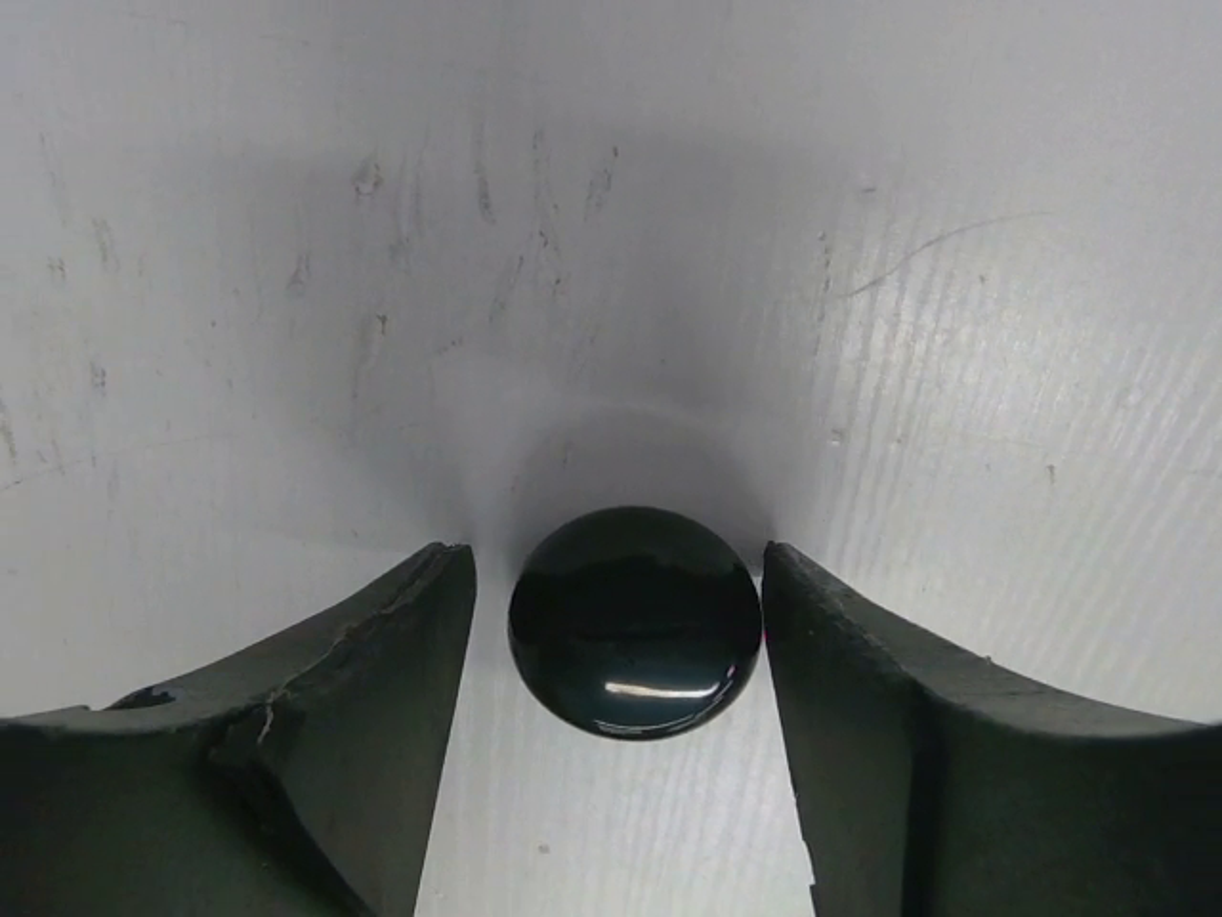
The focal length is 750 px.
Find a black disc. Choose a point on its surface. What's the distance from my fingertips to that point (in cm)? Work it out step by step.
Where the fingertips would meet: pixel (612, 557), depth ≈ 14.9 cm
Black disc: pixel (634, 610), depth ≈ 13.8 cm
Ahead = object depth - fingertip depth = 13.8 - 14.9 = -1.1 cm
Right of the fingertips ≈ 0.4 cm
Down from the fingertips ≈ 0.8 cm
Distance = √(ahead² + right² + down²) = √((-1.1)² + 0.4² + 0.8²) = 1.4 cm
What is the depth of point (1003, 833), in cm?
5.7
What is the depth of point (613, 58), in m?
0.116
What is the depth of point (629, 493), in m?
0.145
